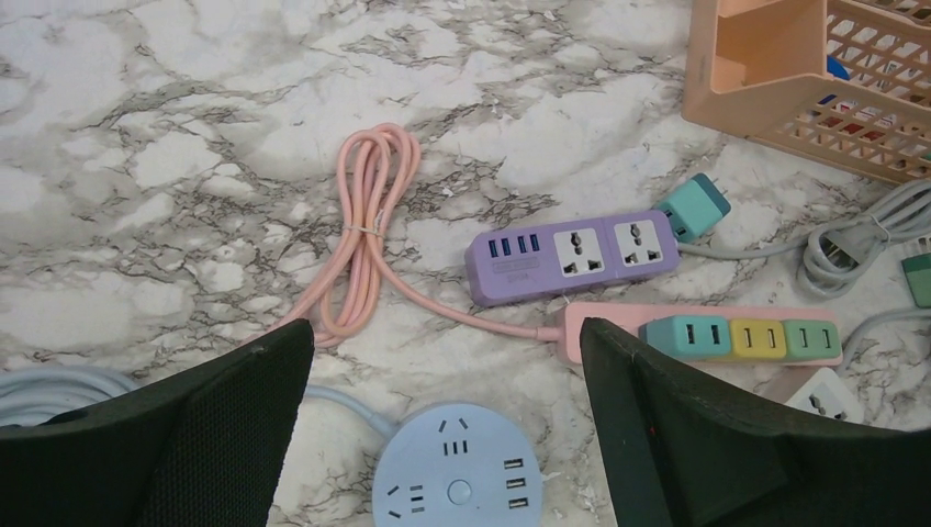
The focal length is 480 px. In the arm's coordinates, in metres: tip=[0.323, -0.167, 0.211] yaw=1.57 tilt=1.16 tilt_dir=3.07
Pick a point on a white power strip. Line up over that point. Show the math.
White power strip: pixel (809, 389)
Going straight down, the gripper lands at: (409, 372)
Error right in the picture ≈ 0.297 m
Error up in the picture ≈ -0.013 m
Picture right, in the arm's axes = (cos(yaw), sin(yaw)) = (cos(1.57), sin(1.57)) = (0.001, 1.000)
Picture up, in the arm's axes = (-sin(yaw), cos(yaw)) = (-1.000, 0.001)
Move = error right * picture right + error up * picture up = 0.297 * (0.001, 1.000) + (-0.013) * (-1.000, 0.001) = (0.013, 0.297) m
Target = tip + move = (0.323, -0.167) + (0.013, 0.297) = (0.336, 0.130) m
Length of the move = sqrt(0.013^2 + 0.297^2) = 0.297 m
Lined up before the move (within 0.02 m)? 0.297 >= 0.02, so no
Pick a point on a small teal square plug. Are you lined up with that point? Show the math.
Small teal square plug: pixel (696, 208)
Going straight down, the gripper lands at: (409, 372)
Error right in the picture ≈ 0.223 m
Error up in the picture ≈ 0.129 m
Picture right, in the arm's axes = (cos(yaw), sin(yaw)) = (cos(1.57), sin(1.57)) = (0.001, 1.000)
Picture up, in the arm's axes = (-sin(yaw), cos(yaw)) = (-1.000, 0.001)
Move = error right * picture right + error up * picture up = 0.223 * (0.001, 1.000) + 0.129 * (-1.000, 0.001) = (-0.129, 0.223) m
Target = tip + move = (0.323, -0.167) + (-0.129, 0.223) = (0.194, 0.056) m
Length of the move = sqrt((-0.129)^2 + 0.223^2) = 0.258 m
Lined up (within 0.02 m)? 0.258 >= 0.02, so no
